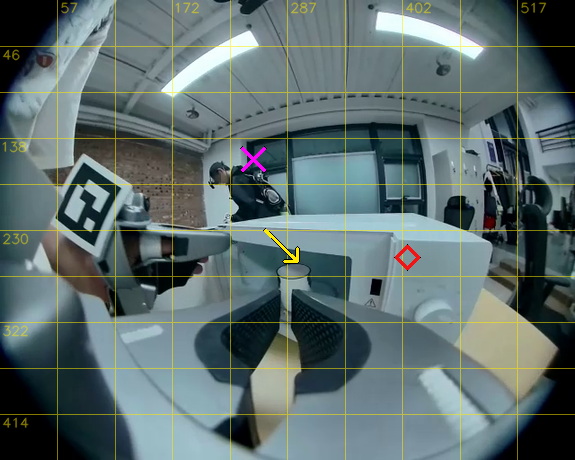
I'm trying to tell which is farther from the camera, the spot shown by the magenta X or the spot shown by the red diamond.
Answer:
The spot shown by the magenta X is further away.
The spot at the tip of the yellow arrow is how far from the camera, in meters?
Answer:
The camera is 0.52 m from the spot at the tip of the yellow arrow.
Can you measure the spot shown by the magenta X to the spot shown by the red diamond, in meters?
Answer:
It comes to 3.25 m.
